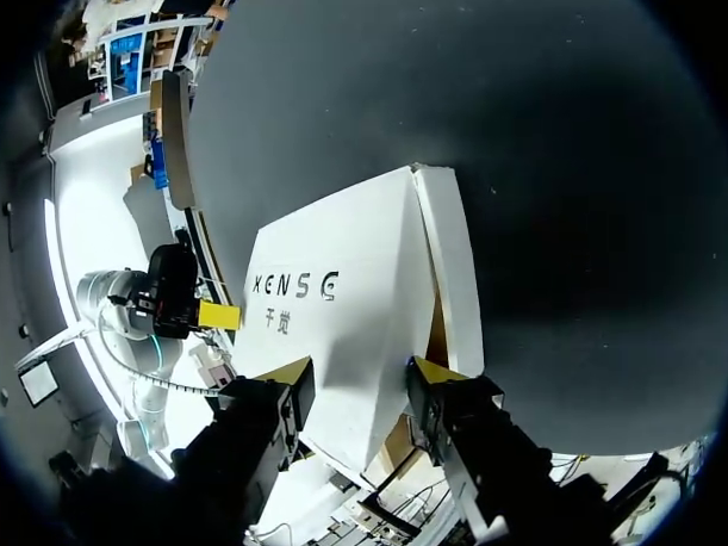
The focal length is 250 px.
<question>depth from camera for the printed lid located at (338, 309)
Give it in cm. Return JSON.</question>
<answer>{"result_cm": 12.5}</answer>
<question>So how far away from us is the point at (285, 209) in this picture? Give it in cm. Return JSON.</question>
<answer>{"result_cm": 27.0}</answer>
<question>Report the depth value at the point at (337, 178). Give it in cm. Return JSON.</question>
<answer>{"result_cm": 19.6}</answer>
